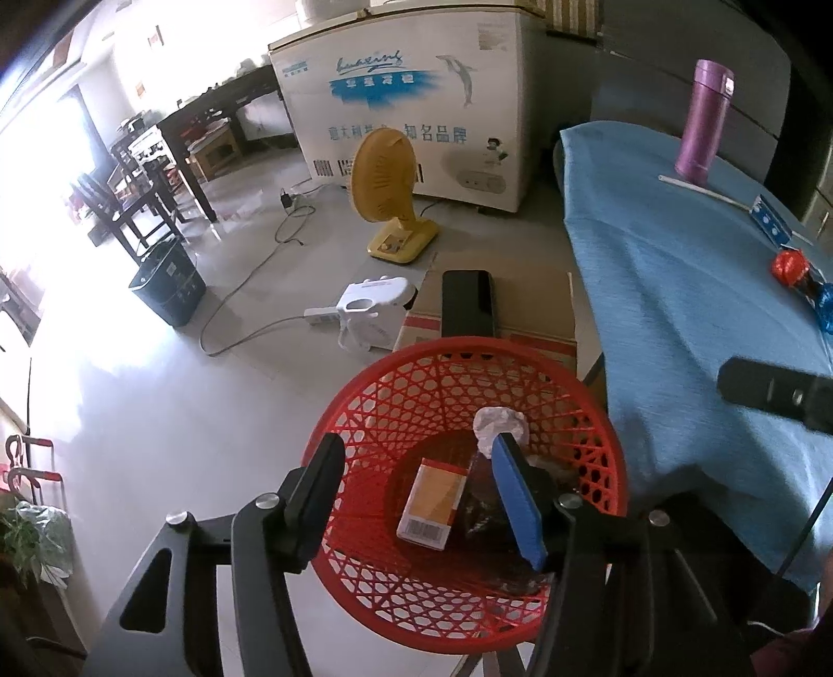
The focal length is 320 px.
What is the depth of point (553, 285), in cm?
43.1
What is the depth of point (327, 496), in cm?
8.9
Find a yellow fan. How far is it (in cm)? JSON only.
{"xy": [388, 179], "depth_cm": 88.9}
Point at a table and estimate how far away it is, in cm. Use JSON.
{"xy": [677, 291], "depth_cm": 19.1}
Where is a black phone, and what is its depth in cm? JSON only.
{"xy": [467, 303], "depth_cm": 41.9}
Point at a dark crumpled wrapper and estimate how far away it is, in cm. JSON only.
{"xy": [481, 508], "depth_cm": 21.5}
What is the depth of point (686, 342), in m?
0.170
